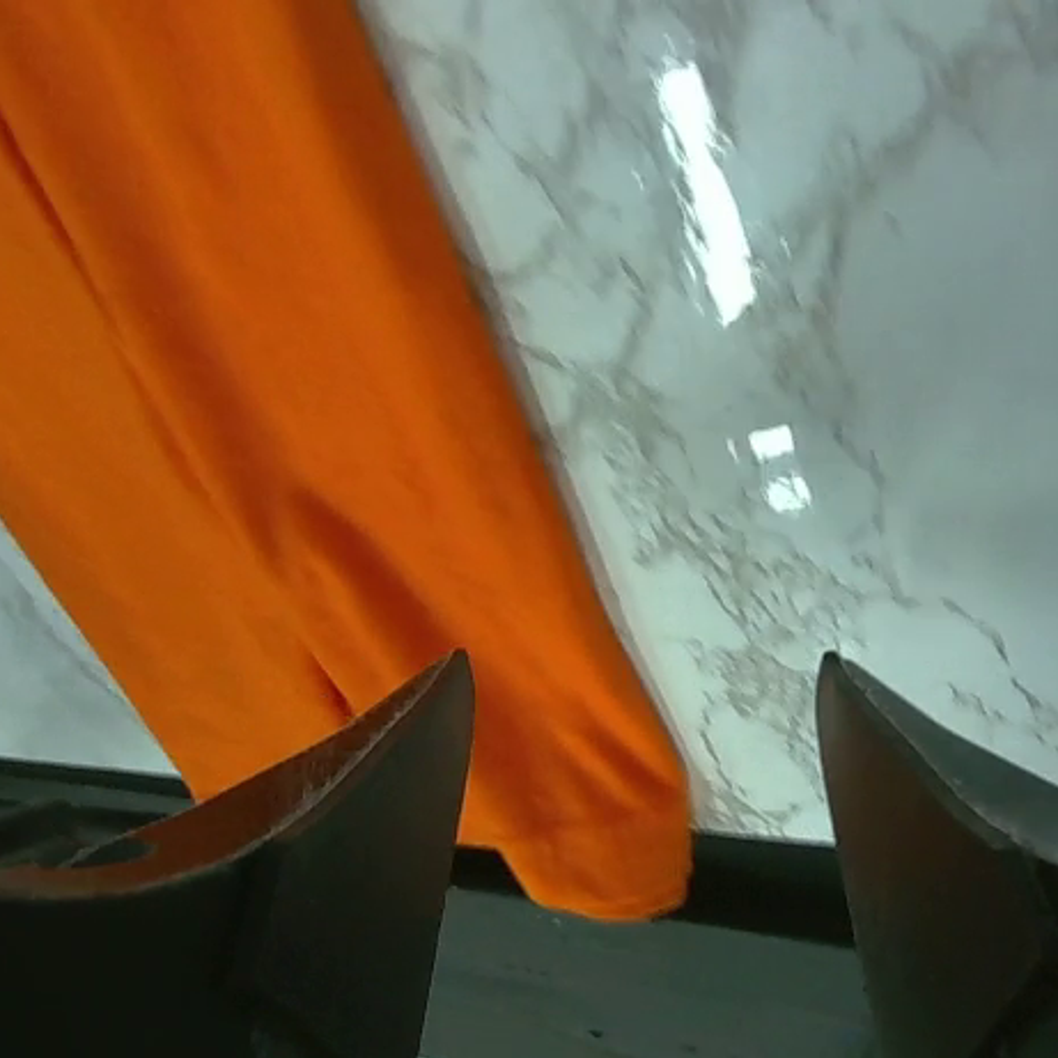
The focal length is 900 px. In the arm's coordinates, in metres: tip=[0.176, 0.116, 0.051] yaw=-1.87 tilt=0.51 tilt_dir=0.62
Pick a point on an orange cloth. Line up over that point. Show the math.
Orange cloth: at (216, 379)
Spot straight below the gripper: (726, 555)
Error right in the picture: about -0.119 m
Error up in the picture: about 0.023 m
Picture right, in the arm's axes = (cos(yaw), sin(yaw)) = (cos(-1.87), sin(-1.87)) = (-0.295, -0.956)
Picture up, in the arm's axes = (-sin(yaw), cos(yaw)) = (0.956, -0.295)
Move = error right * picture right + error up * picture up = -0.119 * (-0.295, -0.956) + 0.023 * (0.956, -0.295) = (0.057, 0.107) m
Goal = tip + move = (0.176, 0.116) + (0.057, 0.107) = (0.233, 0.223) m
Distance to move = sqrt(0.057^2 + 0.107^2) = 0.121 m
Lined up already (within 0.02 m)? 0.121 >= 0.02, so no
